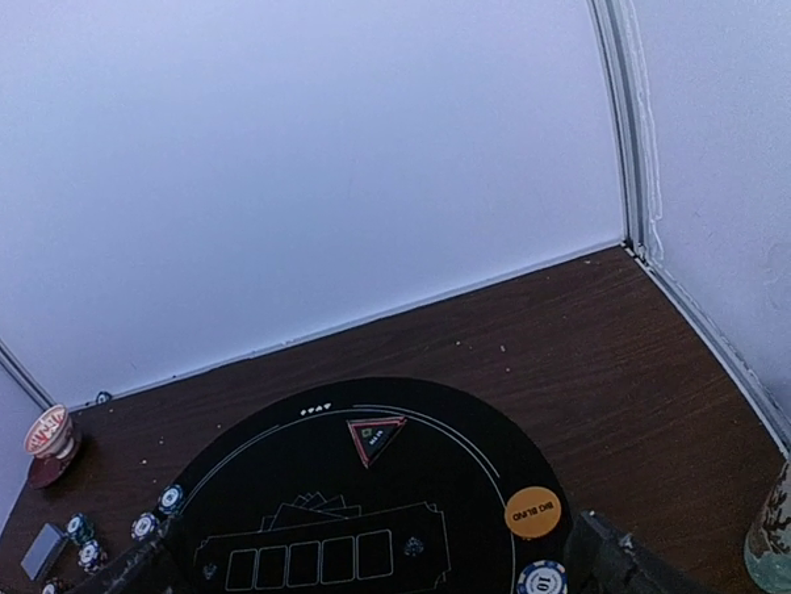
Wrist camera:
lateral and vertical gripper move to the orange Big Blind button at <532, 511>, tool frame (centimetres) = right 12.8, then down 19.9
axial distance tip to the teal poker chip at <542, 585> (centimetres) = 10.9
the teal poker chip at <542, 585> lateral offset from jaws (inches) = right 4.8
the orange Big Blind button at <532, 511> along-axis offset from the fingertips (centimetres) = 17.5
